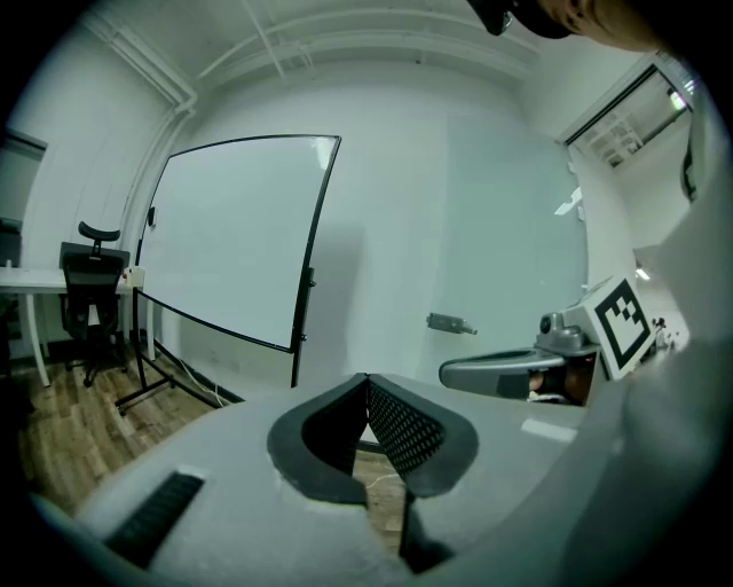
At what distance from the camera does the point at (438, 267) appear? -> 0.928 m.
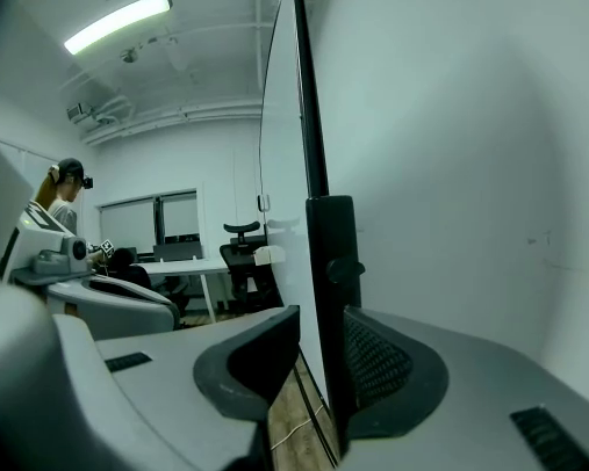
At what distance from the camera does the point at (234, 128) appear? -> 2.403 m.
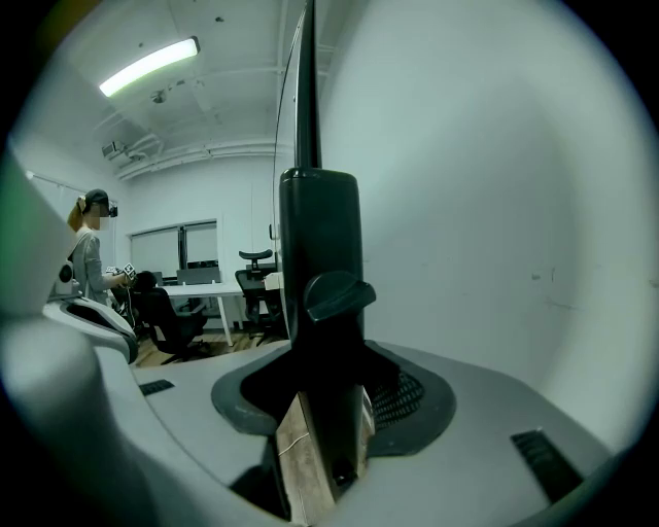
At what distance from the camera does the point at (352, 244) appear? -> 0.074 m.
